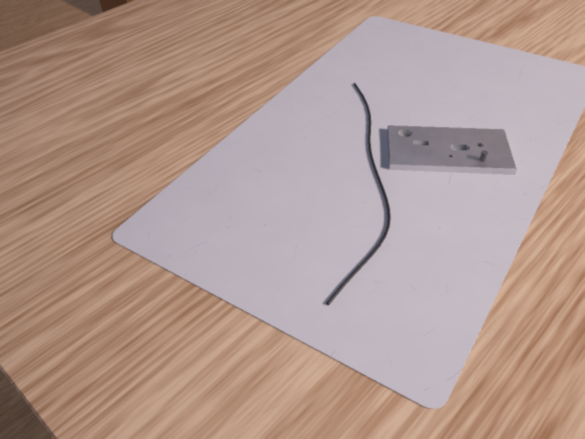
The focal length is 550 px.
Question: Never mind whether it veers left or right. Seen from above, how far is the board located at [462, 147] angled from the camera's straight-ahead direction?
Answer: about 84°

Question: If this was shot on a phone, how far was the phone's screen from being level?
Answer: about 45°

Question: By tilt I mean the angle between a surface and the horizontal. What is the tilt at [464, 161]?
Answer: about 0°

